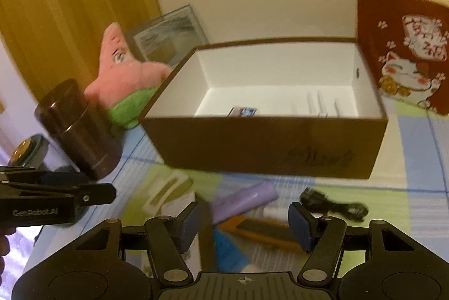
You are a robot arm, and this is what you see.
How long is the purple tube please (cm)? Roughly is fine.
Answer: 9
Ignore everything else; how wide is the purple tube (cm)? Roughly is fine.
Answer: 3
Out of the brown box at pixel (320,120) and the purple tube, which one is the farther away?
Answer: purple tube
